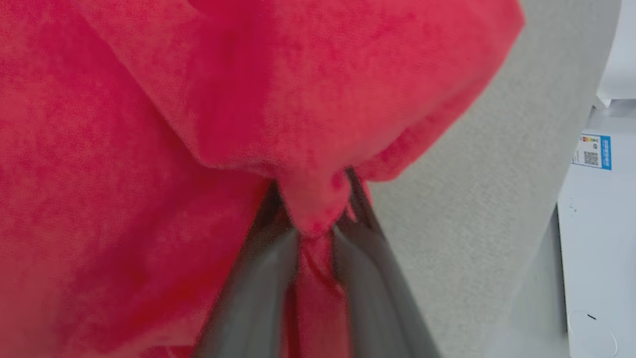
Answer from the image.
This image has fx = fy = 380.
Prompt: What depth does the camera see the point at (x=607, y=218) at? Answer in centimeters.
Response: 75.0 centimeters, roughly.

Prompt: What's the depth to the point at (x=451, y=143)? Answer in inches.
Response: The camera is 8.4 inches from the point at (x=451, y=143).

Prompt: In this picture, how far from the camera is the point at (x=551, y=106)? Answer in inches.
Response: About 10.2 inches from the camera.

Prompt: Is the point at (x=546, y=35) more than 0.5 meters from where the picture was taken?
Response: No

